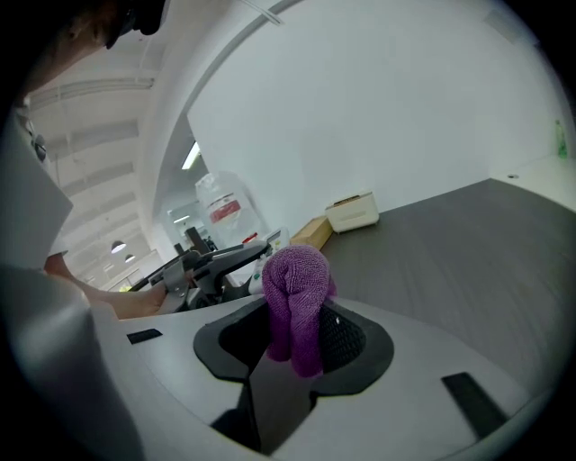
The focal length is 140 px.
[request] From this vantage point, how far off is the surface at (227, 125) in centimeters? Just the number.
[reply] 71.8
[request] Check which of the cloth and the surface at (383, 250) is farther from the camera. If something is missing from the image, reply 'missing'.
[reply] surface at (383, 250)
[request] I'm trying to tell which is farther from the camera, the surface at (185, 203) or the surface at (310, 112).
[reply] surface at (185, 203)
